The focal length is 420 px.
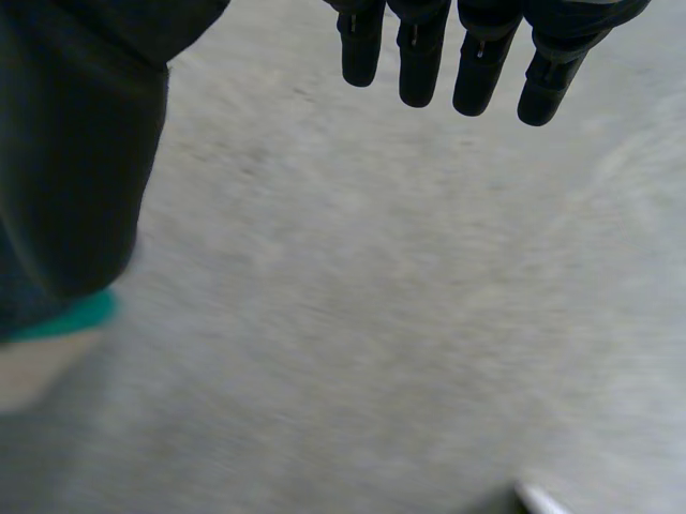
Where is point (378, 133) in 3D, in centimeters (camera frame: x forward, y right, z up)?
(65.9, 6.2, 18.8)

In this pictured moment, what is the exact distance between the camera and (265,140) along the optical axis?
0.633 m

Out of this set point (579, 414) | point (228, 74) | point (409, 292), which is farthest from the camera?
point (579, 414)

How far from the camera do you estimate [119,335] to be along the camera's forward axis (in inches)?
27.07

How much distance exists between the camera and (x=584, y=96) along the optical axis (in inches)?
27.57

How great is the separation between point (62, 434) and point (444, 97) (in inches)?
33.71

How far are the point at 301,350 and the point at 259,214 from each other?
0.843 feet

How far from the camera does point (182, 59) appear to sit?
1.907 ft

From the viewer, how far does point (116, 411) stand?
2.396 ft

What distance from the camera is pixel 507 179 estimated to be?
72.2cm

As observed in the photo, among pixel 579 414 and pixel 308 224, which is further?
pixel 579 414

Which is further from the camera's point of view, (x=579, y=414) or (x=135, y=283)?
(x=579, y=414)

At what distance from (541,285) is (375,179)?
39.1 centimetres

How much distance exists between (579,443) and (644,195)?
1.870 ft

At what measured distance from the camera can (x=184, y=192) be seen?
63.6 cm

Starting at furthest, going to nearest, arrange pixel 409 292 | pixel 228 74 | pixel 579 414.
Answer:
pixel 579 414
pixel 409 292
pixel 228 74

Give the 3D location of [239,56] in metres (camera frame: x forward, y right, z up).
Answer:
(0.593, -0.141, 0.279)

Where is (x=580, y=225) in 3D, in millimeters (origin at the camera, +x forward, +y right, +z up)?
(774, 445, 52)

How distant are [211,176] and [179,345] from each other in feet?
0.959

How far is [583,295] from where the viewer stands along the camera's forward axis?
2.699 ft

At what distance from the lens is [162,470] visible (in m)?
0.785

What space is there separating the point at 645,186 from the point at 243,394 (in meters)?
0.831
